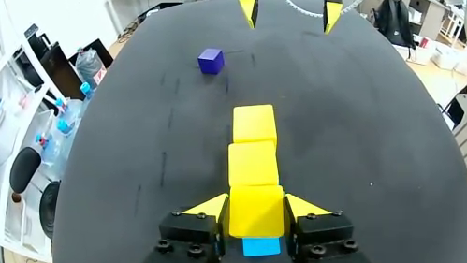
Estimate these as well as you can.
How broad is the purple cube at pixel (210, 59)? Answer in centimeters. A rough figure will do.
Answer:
4 centimeters.
